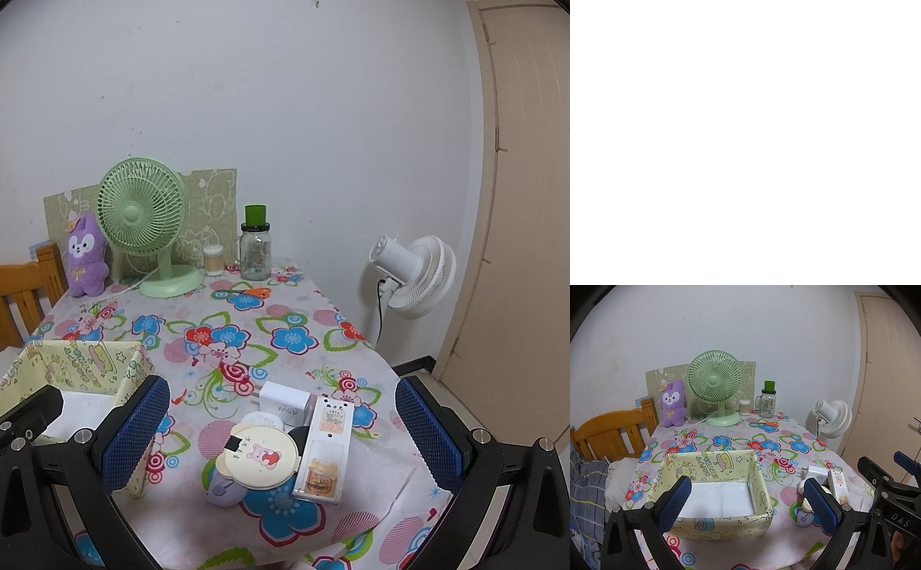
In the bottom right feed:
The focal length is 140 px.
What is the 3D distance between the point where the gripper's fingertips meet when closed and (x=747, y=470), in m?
0.172

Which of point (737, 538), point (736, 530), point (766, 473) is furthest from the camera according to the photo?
point (766, 473)

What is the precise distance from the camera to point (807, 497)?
0.096 metres

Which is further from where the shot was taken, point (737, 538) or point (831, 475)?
point (831, 475)

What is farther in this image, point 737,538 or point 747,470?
point 747,470

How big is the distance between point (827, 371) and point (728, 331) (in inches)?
29.40

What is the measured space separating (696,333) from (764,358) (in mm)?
390

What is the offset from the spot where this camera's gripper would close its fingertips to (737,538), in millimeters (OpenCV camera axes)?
(-17, 153, 70)

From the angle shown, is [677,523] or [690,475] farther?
[690,475]

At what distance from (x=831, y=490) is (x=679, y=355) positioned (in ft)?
2.615

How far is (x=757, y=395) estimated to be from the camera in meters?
0.753

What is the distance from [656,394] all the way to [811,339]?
0.997m

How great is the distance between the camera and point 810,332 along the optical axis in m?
0.600

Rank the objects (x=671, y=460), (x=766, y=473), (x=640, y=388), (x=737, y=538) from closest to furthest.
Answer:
1. (x=737, y=538)
2. (x=671, y=460)
3. (x=766, y=473)
4. (x=640, y=388)

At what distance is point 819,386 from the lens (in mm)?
838

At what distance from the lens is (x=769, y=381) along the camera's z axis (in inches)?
23.86

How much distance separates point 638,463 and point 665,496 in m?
0.425

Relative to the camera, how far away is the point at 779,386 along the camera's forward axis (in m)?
0.764

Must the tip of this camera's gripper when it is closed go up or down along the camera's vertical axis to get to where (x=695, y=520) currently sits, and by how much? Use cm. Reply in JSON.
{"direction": "down", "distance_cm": 7.2}

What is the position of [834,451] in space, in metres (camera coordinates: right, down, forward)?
(0.998, 0.148, 1.285)

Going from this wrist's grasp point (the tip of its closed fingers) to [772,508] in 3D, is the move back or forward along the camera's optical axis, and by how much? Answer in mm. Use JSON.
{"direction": "forward", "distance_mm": 39}

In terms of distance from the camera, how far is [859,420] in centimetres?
95.4

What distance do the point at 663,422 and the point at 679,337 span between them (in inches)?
17.16

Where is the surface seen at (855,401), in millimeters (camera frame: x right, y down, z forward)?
(1056, -361, 960)

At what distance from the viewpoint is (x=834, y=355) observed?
72.6 centimetres

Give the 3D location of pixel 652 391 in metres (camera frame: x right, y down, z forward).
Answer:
(-0.495, -0.247, 0.548)

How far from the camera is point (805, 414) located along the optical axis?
931mm
